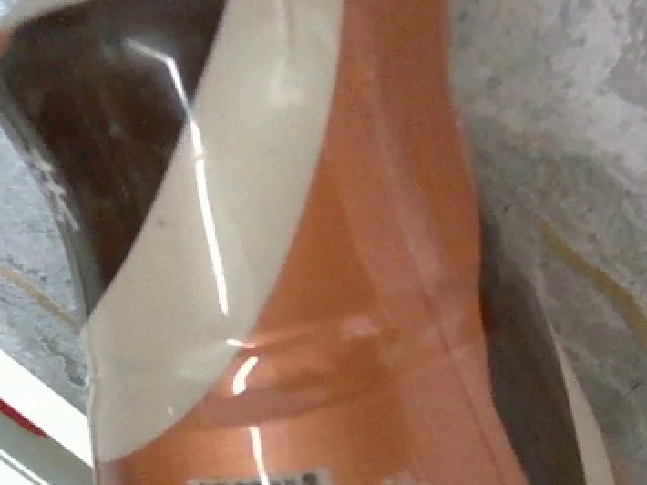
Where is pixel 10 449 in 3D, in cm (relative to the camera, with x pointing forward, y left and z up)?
(12.2, 5.3, -3.5)

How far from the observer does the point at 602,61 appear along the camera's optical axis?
0.262 ft

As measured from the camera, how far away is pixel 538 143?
0.273 feet

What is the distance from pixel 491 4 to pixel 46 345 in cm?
6.9

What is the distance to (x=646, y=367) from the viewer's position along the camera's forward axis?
0.306 feet

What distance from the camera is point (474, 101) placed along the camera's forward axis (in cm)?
8.2

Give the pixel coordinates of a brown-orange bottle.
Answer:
(325, 420)

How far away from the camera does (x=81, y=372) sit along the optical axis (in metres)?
0.10

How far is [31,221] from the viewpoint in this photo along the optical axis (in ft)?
0.29

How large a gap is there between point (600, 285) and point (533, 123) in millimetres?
23

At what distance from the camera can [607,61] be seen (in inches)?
3.15

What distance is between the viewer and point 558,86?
81 millimetres

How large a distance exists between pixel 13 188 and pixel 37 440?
5.5 cm

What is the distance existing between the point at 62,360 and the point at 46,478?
1.62 inches

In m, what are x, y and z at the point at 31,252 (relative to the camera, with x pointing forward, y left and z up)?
(0.090, 0.035, -0.001)
